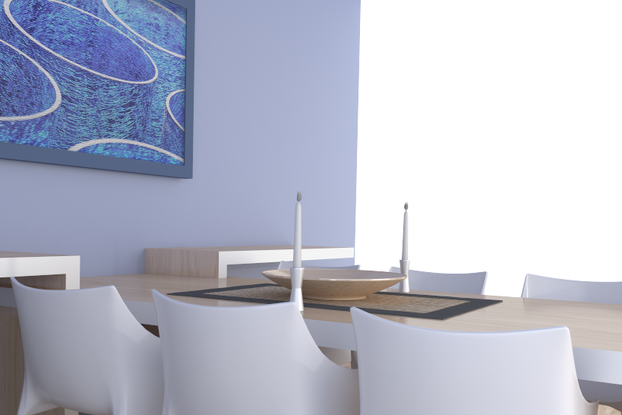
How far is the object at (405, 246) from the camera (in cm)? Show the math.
Edges: (404, 205), (404, 292)
True size ≈ 33.3 cm
Size in the image = 292 − 205 = 87 px
Focal length ≈ 670 px
Distance from the camera = focal length × true size / size in the image = 670 × 33.3 / 87 = 256.4 cm
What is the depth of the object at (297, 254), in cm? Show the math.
Edges: (298, 191), (298, 309)
True size ≈ 33.6 cm
Size in the image = 309 − 191 = 118 px
Distance from the camera = focal length × true size / size in the image = 670 × 33.6 / 118 = 190.8 cm
